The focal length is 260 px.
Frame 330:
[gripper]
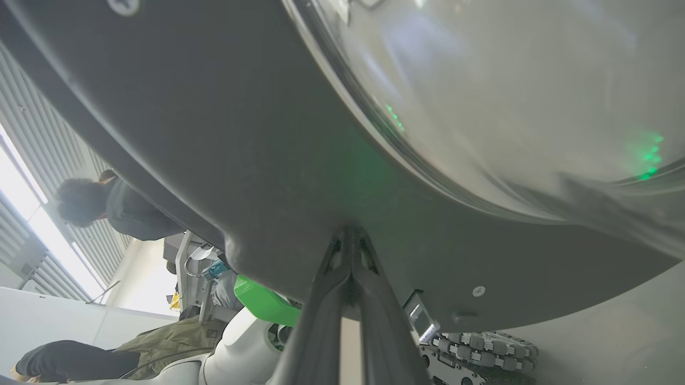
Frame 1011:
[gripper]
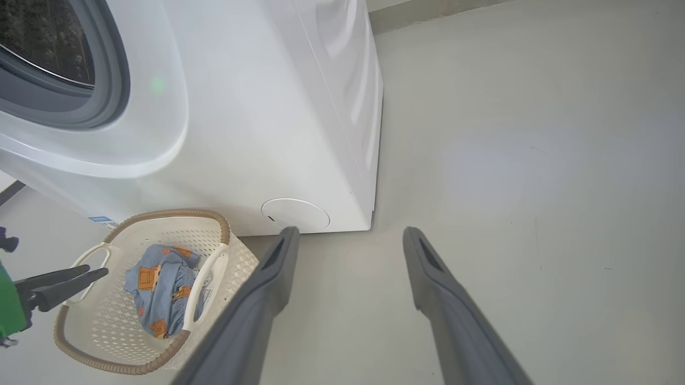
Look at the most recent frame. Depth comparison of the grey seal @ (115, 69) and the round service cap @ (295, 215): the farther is the round service cap.
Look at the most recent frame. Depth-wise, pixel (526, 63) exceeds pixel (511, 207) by 170 mm.
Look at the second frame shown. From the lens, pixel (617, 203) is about 356 mm away.
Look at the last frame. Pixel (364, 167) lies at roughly 409 mm from the camera.
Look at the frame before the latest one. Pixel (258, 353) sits 303 mm from the camera.
